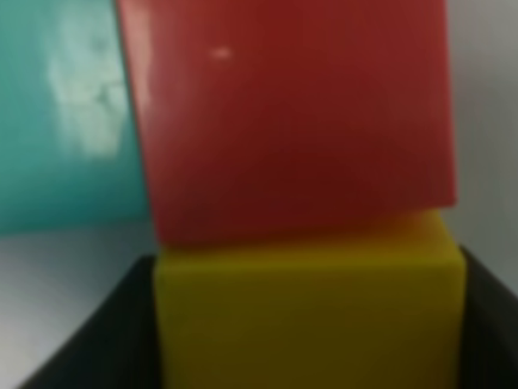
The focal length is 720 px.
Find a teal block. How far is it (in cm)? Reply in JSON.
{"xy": [12, 133], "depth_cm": 10.0}
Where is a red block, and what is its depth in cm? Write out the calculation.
Position in the image: (285, 34)
Edge pixels: (133, 90), (446, 55)
Size in the image = √((446 − 133)² + (90 − 55)²) = 315 px
Real size ≈ 4.1 cm
Distance from the camera = focal length × real size / size in the image = 720 × 4.1 / 315 = 9.4 cm
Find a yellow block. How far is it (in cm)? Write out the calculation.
Position in the image: (346, 312)
Edge pixels: (156, 300), (462, 300)
Size in the image = 462 − 156 = 306 px
Real size ≈ 4.1 cm
Distance from the camera = focal length × real size / size in the image = 720 × 4.1 / 306 = 9.6 cm
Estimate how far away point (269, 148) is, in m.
0.096
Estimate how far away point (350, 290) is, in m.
0.097
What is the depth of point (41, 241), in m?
0.132
